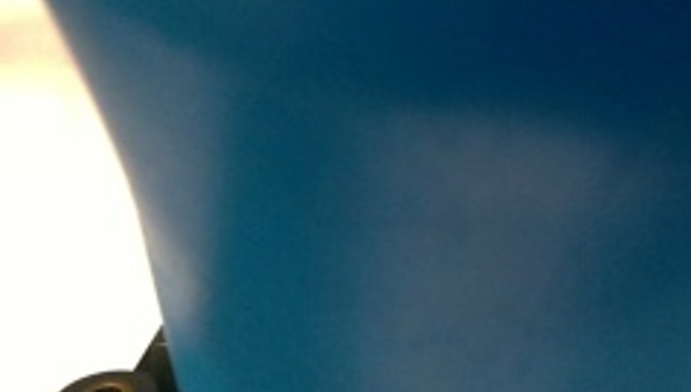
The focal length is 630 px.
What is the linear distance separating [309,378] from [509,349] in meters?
0.018

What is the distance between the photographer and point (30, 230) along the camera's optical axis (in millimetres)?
275

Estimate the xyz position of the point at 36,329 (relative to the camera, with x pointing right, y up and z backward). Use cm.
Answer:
(-11.7, -5.1, -23.5)

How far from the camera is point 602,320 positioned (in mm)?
47

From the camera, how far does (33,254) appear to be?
264 millimetres

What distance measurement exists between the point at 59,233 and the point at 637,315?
270 mm

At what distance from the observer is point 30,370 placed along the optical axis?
0.221 m

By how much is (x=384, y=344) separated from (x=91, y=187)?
0.905 feet

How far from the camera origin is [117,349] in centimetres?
23.0

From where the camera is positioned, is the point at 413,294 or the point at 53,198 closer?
the point at 413,294

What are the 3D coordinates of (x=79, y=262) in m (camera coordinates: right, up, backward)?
(-0.111, -0.028, -0.262)

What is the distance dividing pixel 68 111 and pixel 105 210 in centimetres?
8.6

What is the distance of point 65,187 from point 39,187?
1.2 centimetres

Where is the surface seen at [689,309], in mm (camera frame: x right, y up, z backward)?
(26, -9, -47)

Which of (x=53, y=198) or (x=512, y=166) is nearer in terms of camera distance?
(x=512, y=166)

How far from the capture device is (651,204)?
0.042 metres

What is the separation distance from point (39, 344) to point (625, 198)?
0.777ft

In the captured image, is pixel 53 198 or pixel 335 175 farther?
pixel 53 198

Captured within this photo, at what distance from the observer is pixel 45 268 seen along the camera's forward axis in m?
0.259

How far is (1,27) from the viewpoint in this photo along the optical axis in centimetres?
40.6

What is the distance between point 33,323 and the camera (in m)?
0.237
